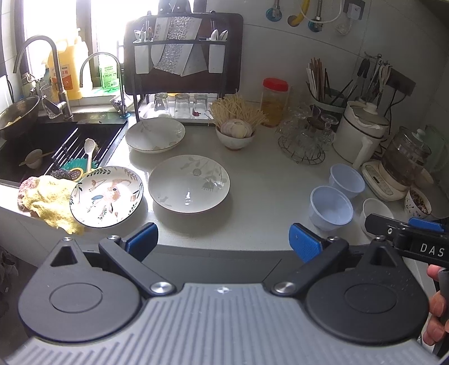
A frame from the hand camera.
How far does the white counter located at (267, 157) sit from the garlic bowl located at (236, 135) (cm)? 12.6 cm
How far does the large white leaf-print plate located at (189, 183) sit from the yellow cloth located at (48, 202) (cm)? 38.0 cm
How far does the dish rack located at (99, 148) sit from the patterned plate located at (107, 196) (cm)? 36.5 cm
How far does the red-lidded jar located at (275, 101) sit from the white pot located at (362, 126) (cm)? 32.1 cm
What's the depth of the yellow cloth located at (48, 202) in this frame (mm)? 387 mm
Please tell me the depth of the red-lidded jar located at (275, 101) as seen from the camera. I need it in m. 0.707 m
